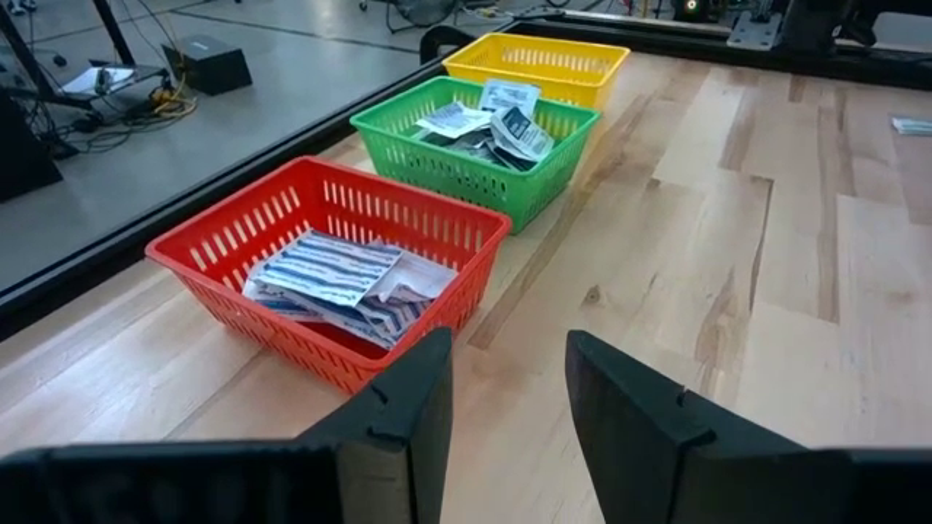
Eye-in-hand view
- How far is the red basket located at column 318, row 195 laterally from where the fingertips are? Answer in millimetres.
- Left: 109 mm.
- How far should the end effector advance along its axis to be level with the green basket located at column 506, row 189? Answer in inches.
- About 8.2 in.
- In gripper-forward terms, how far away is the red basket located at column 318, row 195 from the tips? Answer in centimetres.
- About 20.5 cm.
